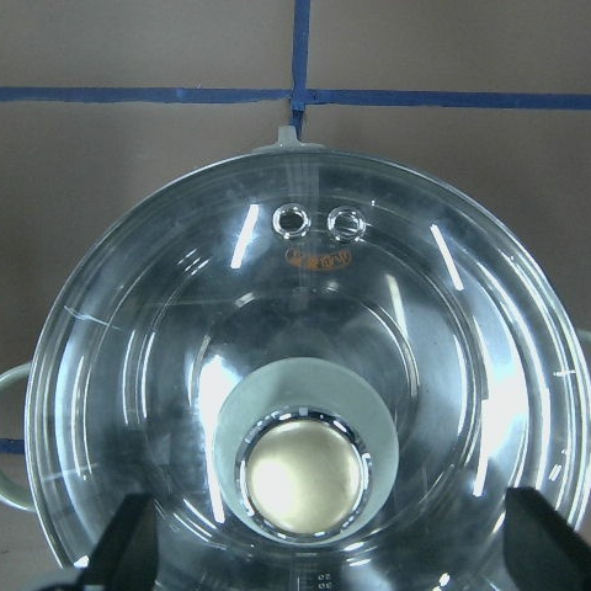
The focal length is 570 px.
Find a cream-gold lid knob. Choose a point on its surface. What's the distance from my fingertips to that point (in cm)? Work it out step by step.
Where the fingertips would meet: at (326, 505), depth ~ 16.0 cm
Cream-gold lid knob: at (304, 478), depth ~ 18.3 cm
Forward = object depth - fingertip depth = 18.3 - 16.0 = 2.3 cm
Right of the fingertips ~ -0.5 cm
Down from the fingertips ~ 0.0 cm
Distance = sqrt(forward**2 + right**2 + down**2) = sqrt(2.3**2 + (-0.5)**2 + 0.0**2) = 2.4 cm
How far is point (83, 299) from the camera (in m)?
0.248
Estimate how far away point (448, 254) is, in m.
0.251
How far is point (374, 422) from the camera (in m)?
0.207
